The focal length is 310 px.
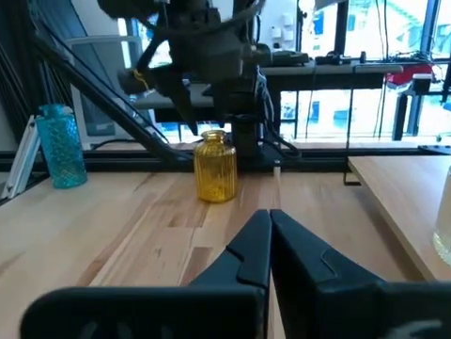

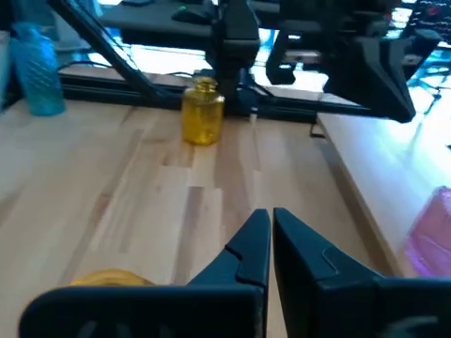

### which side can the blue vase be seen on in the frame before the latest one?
left

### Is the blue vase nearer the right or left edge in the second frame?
left

